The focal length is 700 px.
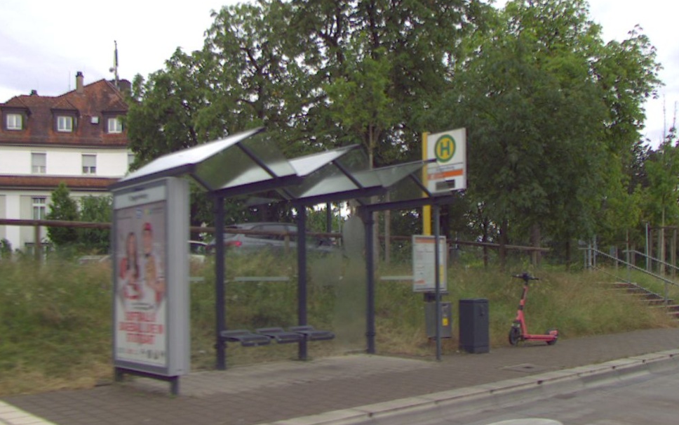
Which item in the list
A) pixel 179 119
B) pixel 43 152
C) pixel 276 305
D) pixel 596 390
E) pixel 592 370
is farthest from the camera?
pixel 43 152

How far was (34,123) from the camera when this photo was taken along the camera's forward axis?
50077mm

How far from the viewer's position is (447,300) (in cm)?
1140

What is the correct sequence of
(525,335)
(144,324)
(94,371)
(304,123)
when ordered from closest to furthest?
(144,324), (94,371), (525,335), (304,123)

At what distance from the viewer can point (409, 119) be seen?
1909 centimetres

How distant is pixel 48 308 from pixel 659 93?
80.0 feet

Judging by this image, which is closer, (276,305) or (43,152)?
(276,305)

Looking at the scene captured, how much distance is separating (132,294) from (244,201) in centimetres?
1891

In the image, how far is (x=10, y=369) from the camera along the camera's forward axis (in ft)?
24.7

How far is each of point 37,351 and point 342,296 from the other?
593cm

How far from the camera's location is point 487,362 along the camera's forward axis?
388 inches

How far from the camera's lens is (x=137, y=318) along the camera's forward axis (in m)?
7.57

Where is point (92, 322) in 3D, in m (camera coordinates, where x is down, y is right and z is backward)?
(1.47, -3.43, -9.33)

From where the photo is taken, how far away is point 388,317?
40.9ft

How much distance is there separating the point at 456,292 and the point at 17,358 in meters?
8.52

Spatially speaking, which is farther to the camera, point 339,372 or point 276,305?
point 276,305

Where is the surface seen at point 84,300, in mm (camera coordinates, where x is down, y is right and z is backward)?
(1149, -3493, -9204)

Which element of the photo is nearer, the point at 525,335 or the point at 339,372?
the point at 339,372

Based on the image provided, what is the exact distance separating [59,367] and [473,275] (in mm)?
10075

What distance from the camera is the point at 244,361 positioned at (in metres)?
9.52

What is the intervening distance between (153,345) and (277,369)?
2111mm

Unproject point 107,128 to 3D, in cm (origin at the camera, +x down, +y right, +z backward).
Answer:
(-602, -1741, -5127)

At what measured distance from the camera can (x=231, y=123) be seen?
28.8m
